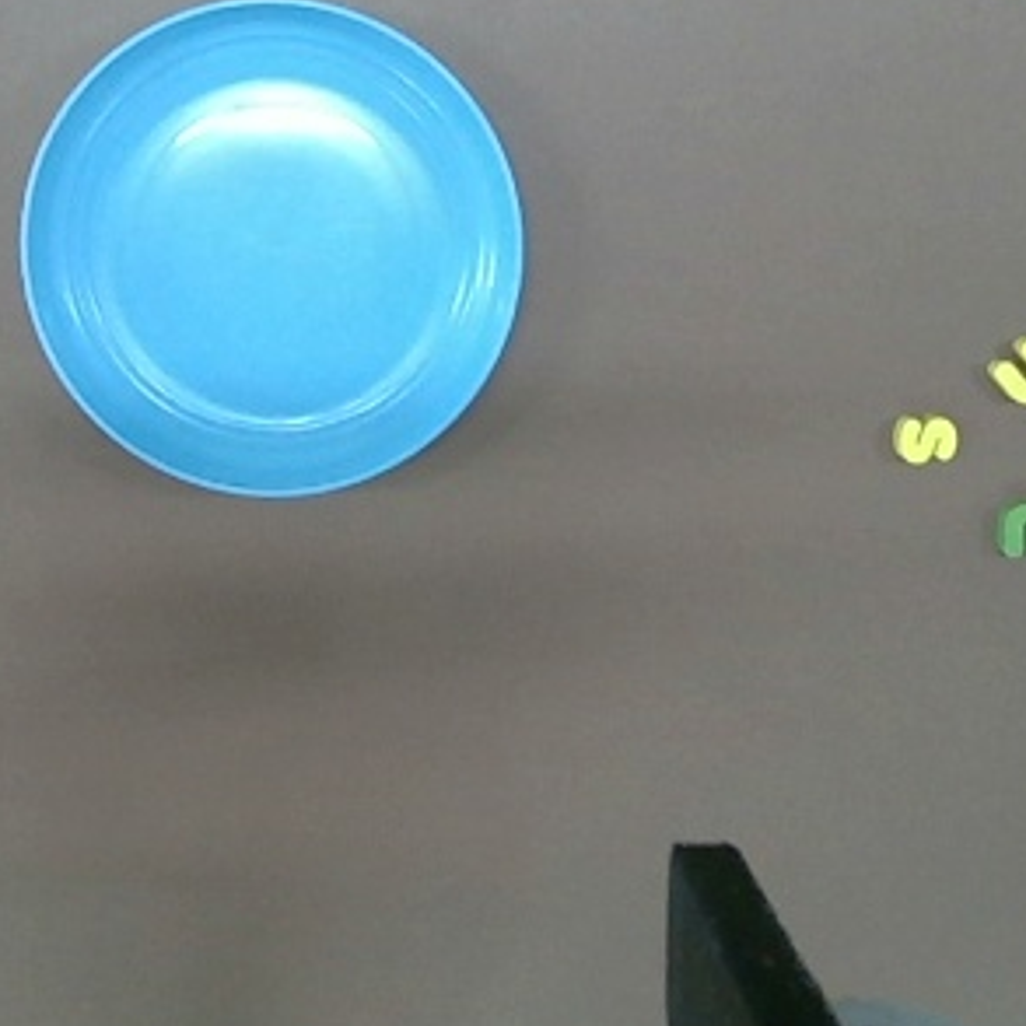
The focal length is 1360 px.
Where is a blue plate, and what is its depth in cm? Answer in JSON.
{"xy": [271, 239], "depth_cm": 55.5}
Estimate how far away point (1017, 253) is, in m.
0.566
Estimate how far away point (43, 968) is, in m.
0.616
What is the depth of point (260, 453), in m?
0.559
